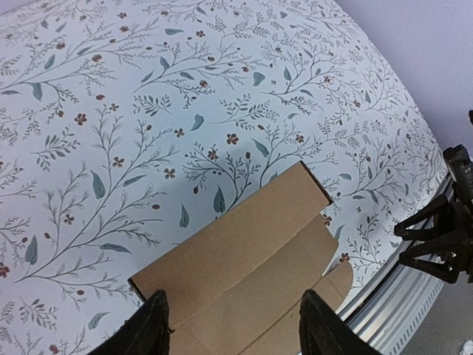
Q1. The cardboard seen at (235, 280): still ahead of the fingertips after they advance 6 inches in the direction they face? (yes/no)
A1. No

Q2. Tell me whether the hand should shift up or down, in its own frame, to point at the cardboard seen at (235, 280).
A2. Down

